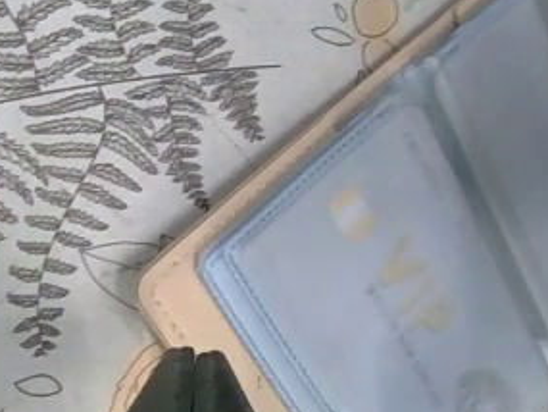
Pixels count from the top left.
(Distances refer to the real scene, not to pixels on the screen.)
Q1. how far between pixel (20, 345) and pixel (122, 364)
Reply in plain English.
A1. Straight line: 2.2 centimetres.

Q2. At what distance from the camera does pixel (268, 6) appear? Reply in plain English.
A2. The depth is 17.9 centimetres.

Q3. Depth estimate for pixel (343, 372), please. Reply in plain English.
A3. Roughly 19.5 centimetres from the viewpoint.

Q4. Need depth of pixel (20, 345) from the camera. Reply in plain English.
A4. Depth: 15.7 centimetres.

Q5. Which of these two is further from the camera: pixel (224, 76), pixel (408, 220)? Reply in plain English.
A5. Pixel (408, 220) is more distant.

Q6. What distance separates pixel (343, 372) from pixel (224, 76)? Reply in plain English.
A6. About 7.4 centimetres.

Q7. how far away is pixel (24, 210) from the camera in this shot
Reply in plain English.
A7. Around 15.5 centimetres.

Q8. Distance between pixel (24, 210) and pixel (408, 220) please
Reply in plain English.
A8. About 9.3 centimetres, straight-line.

